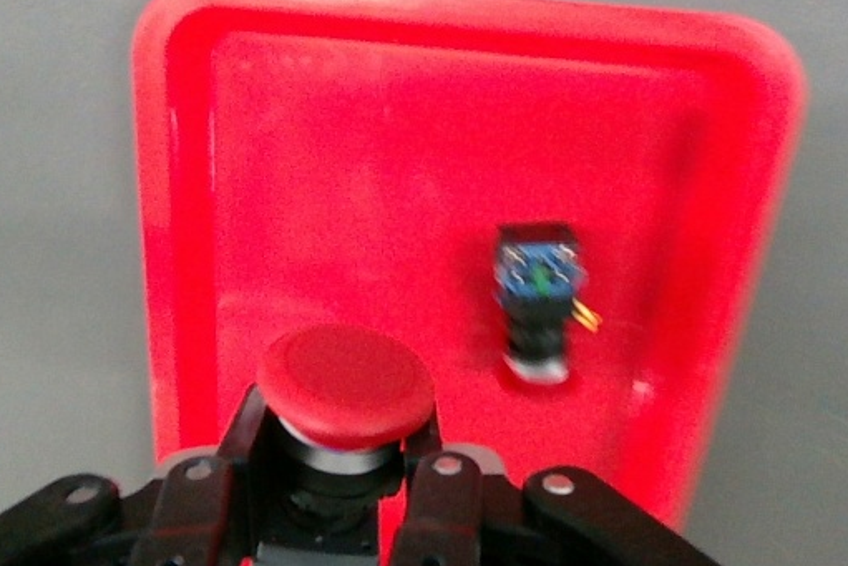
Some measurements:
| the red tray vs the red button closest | The red button. |
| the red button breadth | 3.8 centimeters. |
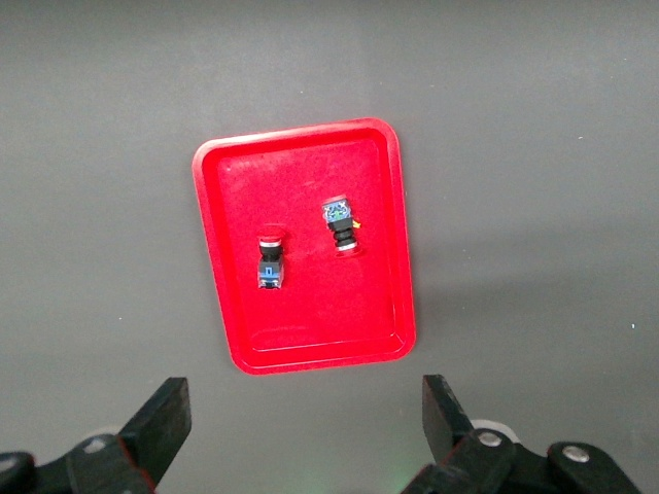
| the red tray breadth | 26.7 centimeters. |
